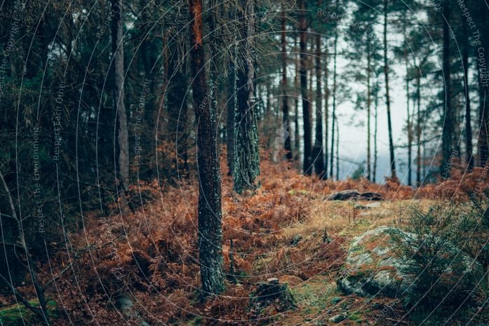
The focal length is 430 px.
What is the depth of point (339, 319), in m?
6.699
